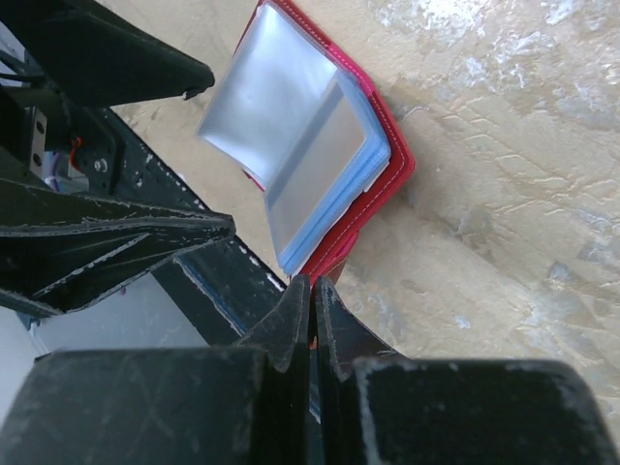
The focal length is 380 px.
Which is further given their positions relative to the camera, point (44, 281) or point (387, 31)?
point (387, 31)

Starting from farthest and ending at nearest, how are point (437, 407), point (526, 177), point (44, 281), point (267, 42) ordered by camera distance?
1. point (267, 42)
2. point (526, 177)
3. point (44, 281)
4. point (437, 407)

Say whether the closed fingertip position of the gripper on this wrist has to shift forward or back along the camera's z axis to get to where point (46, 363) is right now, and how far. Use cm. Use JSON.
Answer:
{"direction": "back", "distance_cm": 11.6}

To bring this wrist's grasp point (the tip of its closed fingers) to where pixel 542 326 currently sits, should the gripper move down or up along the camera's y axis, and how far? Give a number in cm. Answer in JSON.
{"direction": "down", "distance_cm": 2.3}

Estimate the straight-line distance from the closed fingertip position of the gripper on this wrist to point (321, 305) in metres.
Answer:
0.041

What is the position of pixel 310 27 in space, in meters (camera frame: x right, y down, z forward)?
(-0.004, -0.116, 0.208)

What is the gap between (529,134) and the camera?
16.1 centimetres

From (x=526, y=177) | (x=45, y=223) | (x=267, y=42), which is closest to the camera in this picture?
(x=45, y=223)

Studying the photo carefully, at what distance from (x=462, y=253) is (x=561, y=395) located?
168mm

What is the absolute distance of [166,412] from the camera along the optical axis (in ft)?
0.100

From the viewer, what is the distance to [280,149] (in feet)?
0.758

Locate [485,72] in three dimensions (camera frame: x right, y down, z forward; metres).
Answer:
(0.073, -0.073, 0.165)

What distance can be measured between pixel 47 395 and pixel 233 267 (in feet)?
0.888

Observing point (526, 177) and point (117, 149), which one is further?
point (117, 149)

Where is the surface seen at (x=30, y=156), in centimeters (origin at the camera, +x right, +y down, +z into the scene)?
(-13.3, -3.8, 17.5)

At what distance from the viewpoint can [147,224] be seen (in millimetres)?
143

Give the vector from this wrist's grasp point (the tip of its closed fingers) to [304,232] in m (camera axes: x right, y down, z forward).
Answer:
(-0.005, -0.021, 0.040)

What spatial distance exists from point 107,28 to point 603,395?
27.5cm

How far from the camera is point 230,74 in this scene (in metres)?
0.224

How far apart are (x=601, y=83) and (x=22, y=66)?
53.5cm

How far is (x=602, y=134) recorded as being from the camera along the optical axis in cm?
14.6

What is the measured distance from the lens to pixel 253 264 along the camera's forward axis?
0.932 ft

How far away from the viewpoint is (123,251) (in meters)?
0.156

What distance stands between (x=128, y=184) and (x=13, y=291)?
25.3 cm

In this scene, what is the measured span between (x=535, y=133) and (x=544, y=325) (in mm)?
87

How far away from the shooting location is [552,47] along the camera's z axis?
0.149 metres

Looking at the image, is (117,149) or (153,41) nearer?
(153,41)
